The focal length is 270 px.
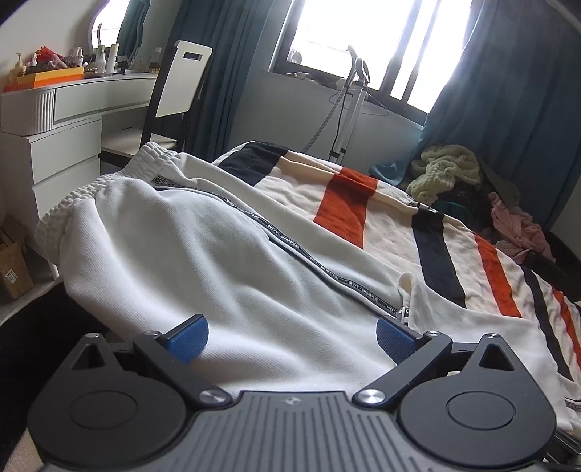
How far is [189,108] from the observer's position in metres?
1.235

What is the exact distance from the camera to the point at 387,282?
13.20 inches

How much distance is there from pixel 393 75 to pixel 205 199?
1.898 metres

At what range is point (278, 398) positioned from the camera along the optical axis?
0.062m

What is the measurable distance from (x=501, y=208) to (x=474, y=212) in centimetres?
20.8

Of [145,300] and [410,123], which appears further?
[410,123]

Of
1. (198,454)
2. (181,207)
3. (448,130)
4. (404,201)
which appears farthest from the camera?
(448,130)

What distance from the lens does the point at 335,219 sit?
46.3cm

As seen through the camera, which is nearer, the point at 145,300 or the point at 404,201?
the point at 145,300

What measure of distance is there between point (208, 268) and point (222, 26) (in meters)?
1.968

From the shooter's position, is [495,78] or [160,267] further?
[495,78]

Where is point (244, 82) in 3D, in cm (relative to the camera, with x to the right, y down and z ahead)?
(-34.5, -116.9, 155.8)

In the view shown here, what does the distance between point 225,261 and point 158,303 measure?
0.246 feet

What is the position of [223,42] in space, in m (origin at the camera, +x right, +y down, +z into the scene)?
(-0.492, -1.439, 1.372)

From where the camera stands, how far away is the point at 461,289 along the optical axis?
432 millimetres

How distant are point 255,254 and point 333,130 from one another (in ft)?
5.335

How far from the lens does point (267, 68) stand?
1532mm

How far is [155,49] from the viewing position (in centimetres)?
120.9

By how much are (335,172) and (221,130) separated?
143.6 centimetres

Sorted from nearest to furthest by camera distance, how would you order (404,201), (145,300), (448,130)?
(145,300), (404,201), (448,130)

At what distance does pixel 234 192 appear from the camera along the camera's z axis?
1.136 feet

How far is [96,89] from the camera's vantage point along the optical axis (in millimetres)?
693

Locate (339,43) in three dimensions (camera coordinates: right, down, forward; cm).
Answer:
(31.2, -149.4, 146.8)
